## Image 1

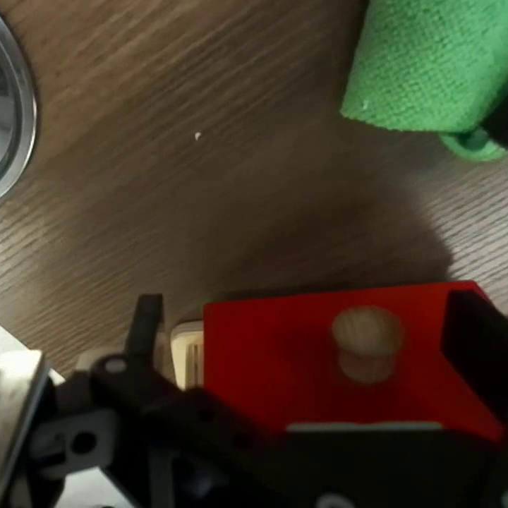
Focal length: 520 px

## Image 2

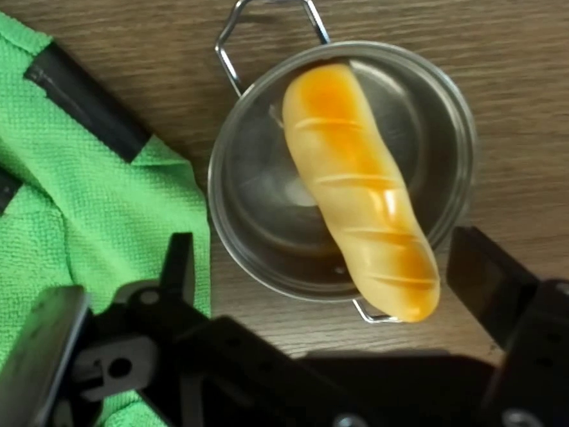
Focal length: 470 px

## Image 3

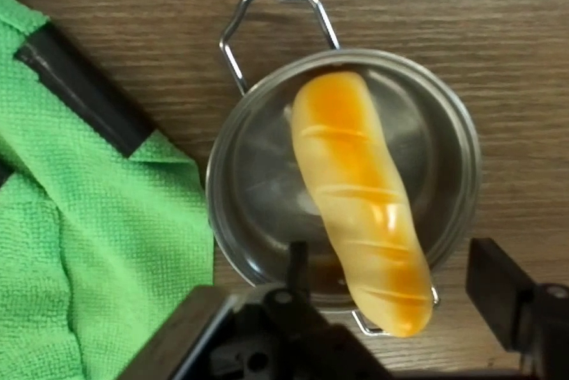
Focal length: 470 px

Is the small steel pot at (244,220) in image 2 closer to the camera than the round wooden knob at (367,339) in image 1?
no

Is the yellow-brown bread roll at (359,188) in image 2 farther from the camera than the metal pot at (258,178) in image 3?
no

